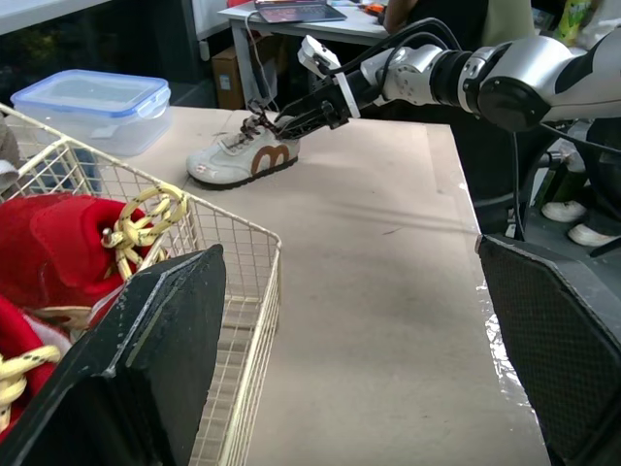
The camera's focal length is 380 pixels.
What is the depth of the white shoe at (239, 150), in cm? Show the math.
True size: about 6.4 cm
Endpoints: (230, 136), (257, 178)
Size in the image = sqrt((257 - 230)^2 + (178 - 136)^2) = 50 px
Distance = focal length * true size / size in the image = 380 * 6.4 / 50 = 48.6 cm
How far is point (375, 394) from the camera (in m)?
0.297
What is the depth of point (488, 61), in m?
0.350
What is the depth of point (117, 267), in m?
0.198
